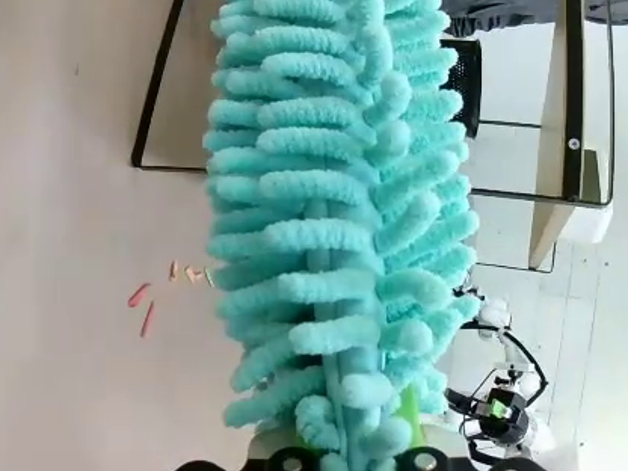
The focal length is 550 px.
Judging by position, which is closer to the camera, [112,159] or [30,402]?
[30,402]

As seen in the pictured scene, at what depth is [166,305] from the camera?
50.2 centimetres

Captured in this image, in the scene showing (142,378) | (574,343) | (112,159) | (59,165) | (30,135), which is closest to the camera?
(30,135)

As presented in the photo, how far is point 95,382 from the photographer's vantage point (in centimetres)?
41.4

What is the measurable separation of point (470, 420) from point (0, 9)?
3.015ft

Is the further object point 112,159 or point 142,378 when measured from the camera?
point 142,378

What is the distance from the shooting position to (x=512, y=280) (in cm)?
354.5

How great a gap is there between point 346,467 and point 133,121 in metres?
0.382

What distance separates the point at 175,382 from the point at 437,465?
18.48 inches

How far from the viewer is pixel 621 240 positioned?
10.969 feet

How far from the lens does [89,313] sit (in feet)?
1.322

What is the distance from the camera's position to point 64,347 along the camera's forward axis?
14.93 inches

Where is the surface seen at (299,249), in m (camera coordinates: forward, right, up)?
(0.121, -0.003, -0.003)

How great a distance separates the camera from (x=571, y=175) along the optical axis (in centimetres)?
31.8

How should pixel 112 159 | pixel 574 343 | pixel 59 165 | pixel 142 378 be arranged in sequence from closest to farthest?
pixel 59 165
pixel 112 159
pixel 142 378
pixel 574 343

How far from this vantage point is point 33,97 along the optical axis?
326mm

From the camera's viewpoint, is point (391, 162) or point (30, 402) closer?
point (391, 162)

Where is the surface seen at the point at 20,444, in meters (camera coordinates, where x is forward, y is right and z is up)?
(0.336, -0.213, -0.150)

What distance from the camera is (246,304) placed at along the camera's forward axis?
0.126 meters

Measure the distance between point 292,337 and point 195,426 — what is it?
1.658ft

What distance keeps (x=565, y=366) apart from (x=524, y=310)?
474 mm

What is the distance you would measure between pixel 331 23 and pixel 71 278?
324 millimetres

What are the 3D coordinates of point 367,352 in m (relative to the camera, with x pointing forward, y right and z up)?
(0.117, 0.012, -0.026)
